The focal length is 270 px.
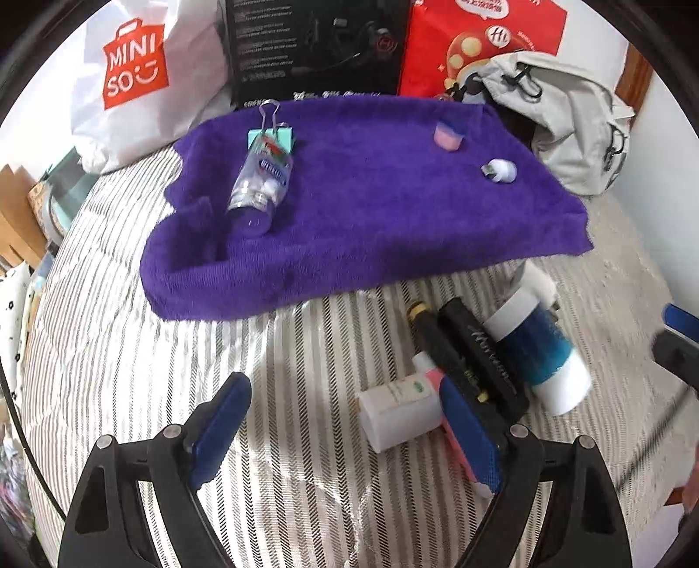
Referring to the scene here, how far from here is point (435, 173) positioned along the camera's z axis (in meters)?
0.208

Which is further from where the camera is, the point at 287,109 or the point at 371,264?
the point at 287,109

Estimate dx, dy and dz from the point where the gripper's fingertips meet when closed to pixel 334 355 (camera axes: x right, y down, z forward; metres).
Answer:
(-0.006, -0.007, 0.008)

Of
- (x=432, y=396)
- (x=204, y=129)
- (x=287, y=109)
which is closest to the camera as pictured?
(x=432, y=396)

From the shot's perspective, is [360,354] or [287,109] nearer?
[360,354]

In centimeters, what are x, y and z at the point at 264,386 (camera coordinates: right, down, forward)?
(-4.2, 4.3, 12.9)

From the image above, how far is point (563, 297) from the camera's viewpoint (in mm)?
161

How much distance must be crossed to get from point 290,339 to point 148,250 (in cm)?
9.8

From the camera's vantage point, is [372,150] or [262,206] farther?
[372,150]

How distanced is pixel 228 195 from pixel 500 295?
8.40 inches

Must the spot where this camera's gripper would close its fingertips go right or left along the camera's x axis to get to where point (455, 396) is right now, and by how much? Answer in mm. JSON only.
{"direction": "right", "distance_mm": 41}

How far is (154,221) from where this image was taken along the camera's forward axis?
0.183 m

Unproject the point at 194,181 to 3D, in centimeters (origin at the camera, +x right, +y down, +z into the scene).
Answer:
(-10.7, -8.6, 15.4)

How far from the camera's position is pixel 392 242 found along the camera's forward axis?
0.129 metres

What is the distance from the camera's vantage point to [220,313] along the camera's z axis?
13.5 cm

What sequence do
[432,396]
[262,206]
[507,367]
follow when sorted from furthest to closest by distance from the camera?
[262,206] → [507,367] → [432,396]

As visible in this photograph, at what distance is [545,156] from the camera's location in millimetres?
235

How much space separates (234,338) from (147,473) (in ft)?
0.309

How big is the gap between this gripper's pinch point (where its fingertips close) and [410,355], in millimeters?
37

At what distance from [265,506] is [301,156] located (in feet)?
0.835

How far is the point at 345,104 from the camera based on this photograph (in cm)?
22.6

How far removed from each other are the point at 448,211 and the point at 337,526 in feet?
0.707

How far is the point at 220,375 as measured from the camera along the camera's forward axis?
13.0 cm

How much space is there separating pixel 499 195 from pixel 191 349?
272 mm

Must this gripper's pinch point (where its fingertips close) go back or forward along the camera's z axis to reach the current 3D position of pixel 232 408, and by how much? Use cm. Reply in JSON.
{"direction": "back", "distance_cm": 4.2}

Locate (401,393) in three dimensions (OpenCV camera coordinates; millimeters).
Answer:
(23, 37, 105)

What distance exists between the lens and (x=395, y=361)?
0.137 m
